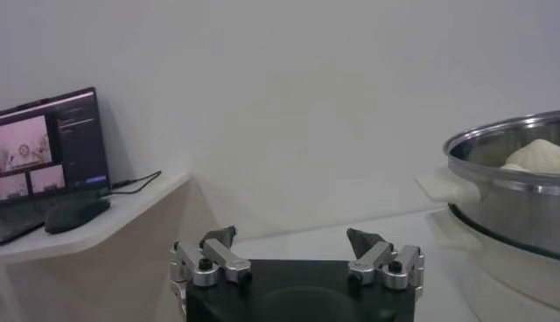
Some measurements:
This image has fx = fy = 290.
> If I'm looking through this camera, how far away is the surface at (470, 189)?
292 mm or so.
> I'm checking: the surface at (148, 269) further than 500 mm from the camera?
yes
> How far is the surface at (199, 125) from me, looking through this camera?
It's roughly 687 mm from the lens.
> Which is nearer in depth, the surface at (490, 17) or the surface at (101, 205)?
The surface at (101, 205) is closer.
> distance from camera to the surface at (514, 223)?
Approximately 260 mm.
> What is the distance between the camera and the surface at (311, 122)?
About 658 mm.
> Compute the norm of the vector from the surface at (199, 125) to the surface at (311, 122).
About 266 mm.
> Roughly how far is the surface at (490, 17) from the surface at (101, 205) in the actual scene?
The distance is about 828 mm.
